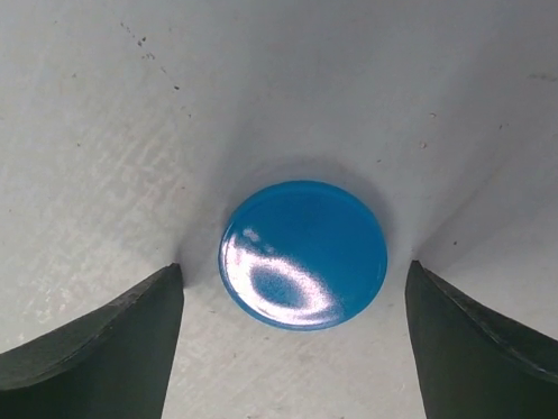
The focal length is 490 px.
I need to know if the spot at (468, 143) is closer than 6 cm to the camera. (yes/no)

No.

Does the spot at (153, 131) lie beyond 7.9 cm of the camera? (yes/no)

Yes.

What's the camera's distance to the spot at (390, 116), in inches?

Roughly 5.0 in.

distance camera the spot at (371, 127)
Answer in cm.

Roughly 12.9 cm.

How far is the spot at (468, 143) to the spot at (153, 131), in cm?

Roughly 8.5 cm.

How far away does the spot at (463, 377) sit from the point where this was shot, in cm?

Roughly 9.6 cm.

